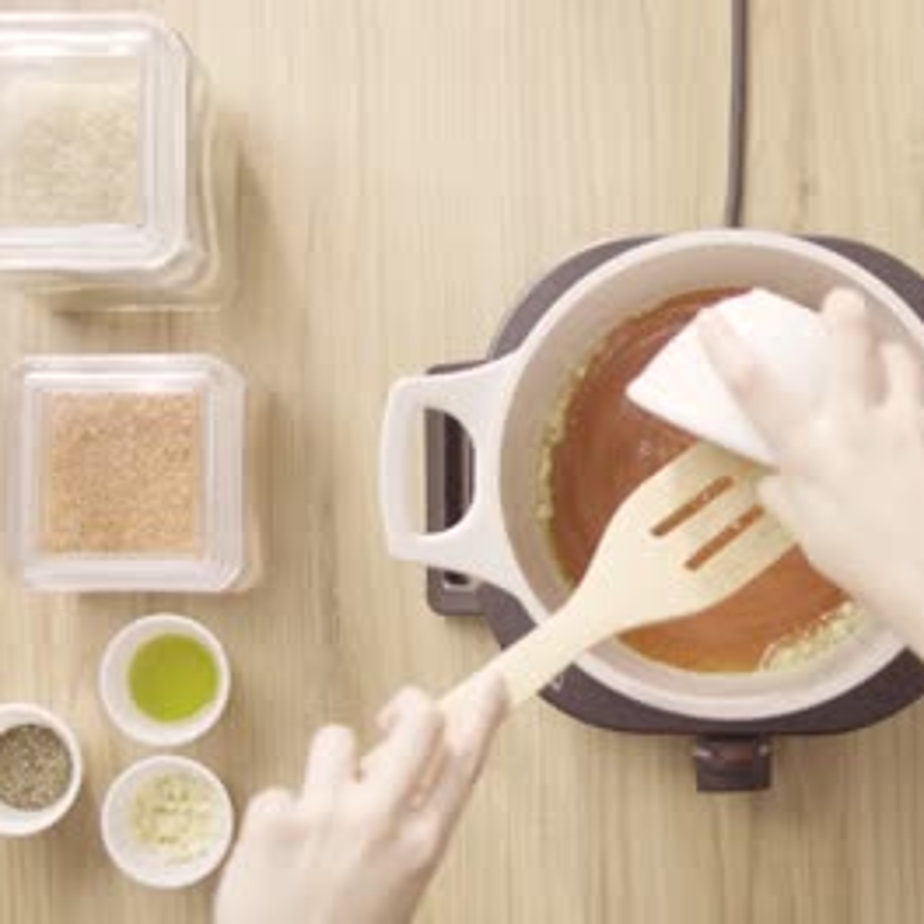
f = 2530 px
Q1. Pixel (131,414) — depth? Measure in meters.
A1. Looks like 1.224 meters.

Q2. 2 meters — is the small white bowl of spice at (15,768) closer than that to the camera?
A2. yes

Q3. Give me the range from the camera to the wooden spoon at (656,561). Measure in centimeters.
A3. 109.2 centimeters, roughly.

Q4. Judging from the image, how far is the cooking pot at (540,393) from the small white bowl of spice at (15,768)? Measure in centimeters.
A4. roughly 32.6 centimeters

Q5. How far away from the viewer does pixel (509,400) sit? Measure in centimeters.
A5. The depth is 112.9 centimeters.

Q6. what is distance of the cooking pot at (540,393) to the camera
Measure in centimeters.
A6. It's 116.9 centimeters away.

